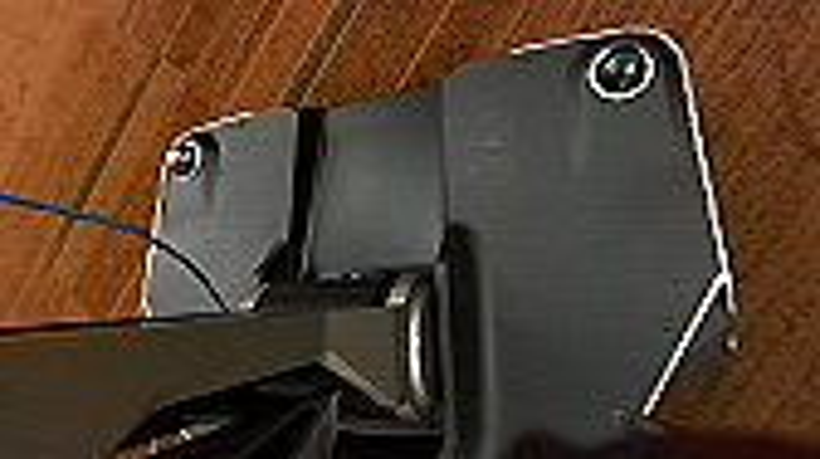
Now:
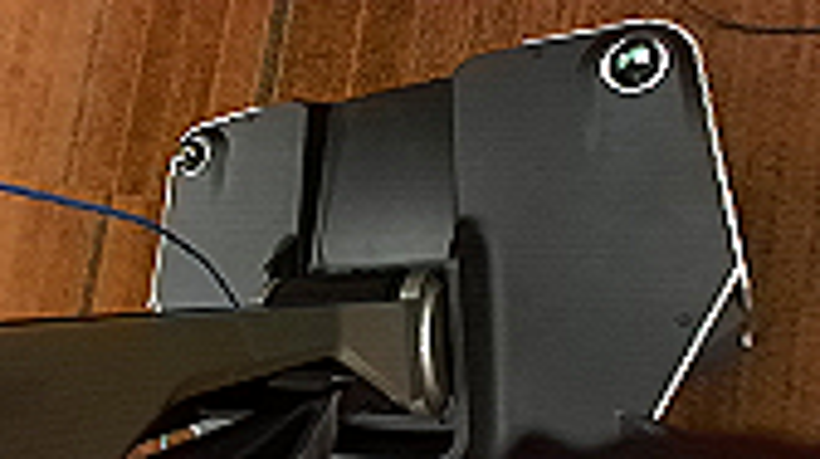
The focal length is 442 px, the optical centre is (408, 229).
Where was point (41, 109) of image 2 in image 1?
out of view
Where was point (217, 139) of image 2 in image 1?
moved
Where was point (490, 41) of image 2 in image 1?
hidden
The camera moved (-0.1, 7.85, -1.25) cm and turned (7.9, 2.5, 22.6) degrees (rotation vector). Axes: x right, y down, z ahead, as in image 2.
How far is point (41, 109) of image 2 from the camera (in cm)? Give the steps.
Match in image 1: out of view, so can't triangulate
Depth ≈ 115.8 cm
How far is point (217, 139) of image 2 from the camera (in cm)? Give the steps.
Match in image 1: it moved, so can't triangulate
Depth ≈ 59.9 cm
